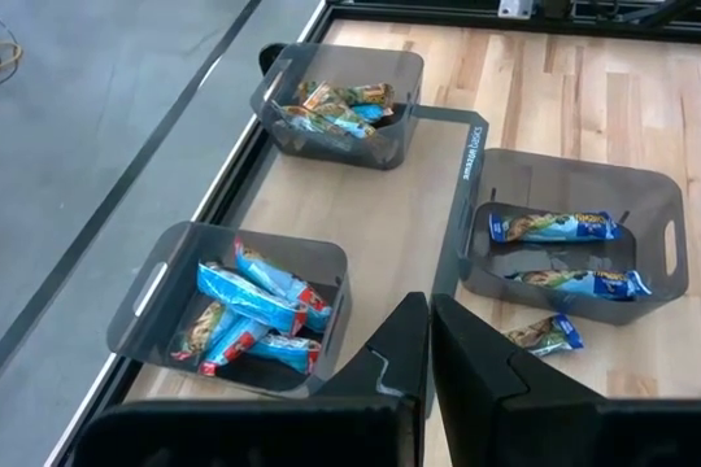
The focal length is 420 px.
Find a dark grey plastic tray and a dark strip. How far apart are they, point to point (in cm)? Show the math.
Dark grey plastic tray: pixel (531, 183), depth ≈ 46.2 cm
Dark strip: pixel (113, 199), depth ≈ 165.1 cm
Gap in the image plane ≈ 125.1 cm
Depth gap = 165.1 − 46.2 = 118.9 cm
Distance = √(gap in the image plane² + depth gap²) = √(125.1² + 118.9²) = 172.6 cm
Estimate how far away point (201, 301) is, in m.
0.453
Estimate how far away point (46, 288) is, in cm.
146.5
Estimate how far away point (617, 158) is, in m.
0.514
